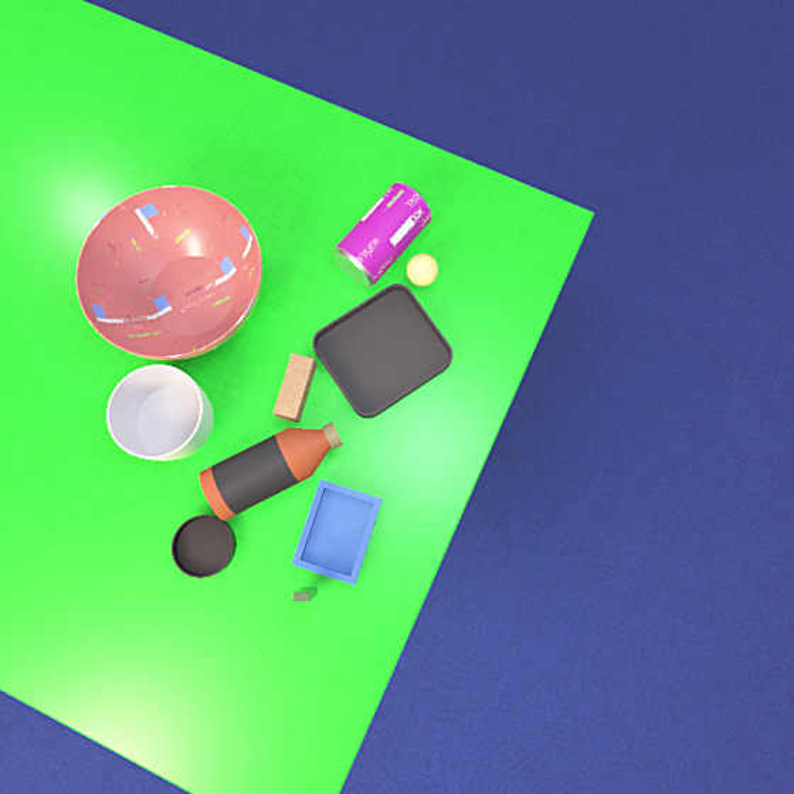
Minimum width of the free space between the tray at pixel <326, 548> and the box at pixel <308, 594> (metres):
0.017 m
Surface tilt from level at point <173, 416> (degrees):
0°
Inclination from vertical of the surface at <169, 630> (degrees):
90°
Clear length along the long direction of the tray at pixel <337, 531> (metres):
0.085 m
